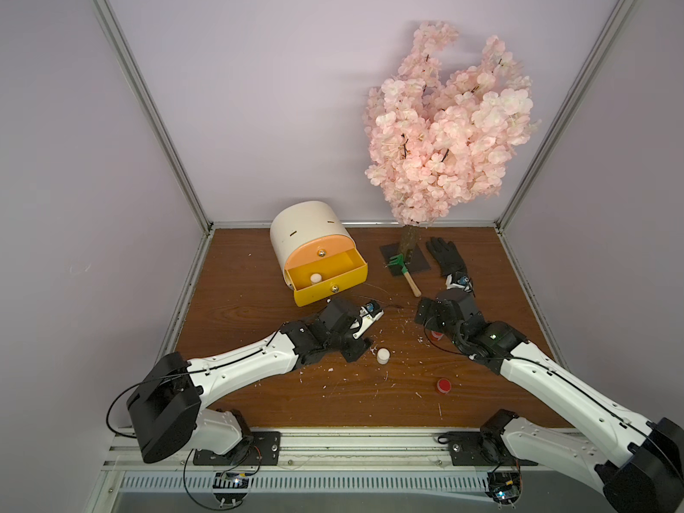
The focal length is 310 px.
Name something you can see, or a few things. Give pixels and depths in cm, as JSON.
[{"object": "white paint can", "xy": [383, 355], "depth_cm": 86.6}, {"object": "red paint can", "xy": [444, 385], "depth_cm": 81.4}, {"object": "black tree base plate", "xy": [416, 262], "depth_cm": 110.5}]
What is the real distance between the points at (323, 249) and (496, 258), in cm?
65.8
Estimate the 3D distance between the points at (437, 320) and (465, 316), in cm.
13.8
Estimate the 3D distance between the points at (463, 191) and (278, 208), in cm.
52.4
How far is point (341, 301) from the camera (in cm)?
64.1
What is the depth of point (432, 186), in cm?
66.9
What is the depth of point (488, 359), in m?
0.541
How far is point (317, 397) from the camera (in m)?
0.827
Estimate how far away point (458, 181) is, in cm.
64.4
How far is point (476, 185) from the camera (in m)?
0.713
